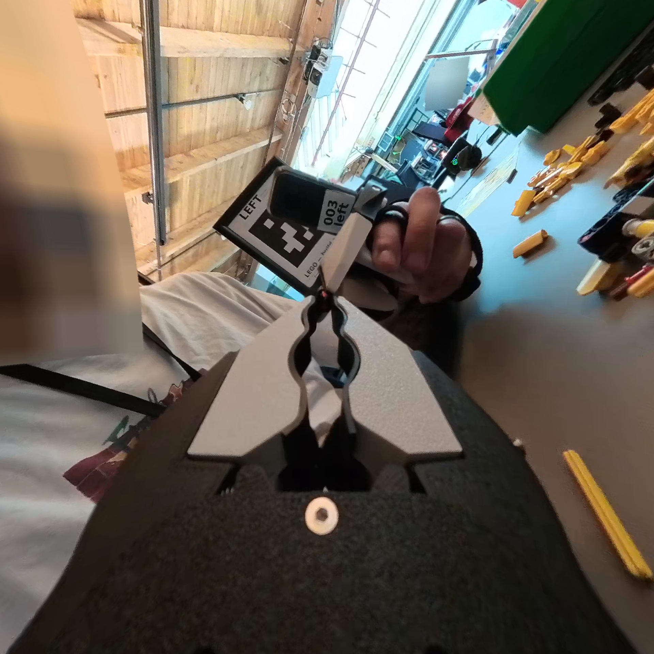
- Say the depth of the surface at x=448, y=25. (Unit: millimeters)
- approx. 4267 mm
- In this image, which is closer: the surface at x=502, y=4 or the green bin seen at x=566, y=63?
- the green bin seen at x=566, y=63
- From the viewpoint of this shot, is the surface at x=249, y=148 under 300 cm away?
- no
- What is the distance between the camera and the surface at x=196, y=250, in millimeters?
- approx. 4930 mm
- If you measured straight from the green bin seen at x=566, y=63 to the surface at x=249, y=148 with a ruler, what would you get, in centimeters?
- approx. 493.7 cm
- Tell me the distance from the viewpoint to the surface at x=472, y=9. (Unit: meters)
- approx. 4.043 m
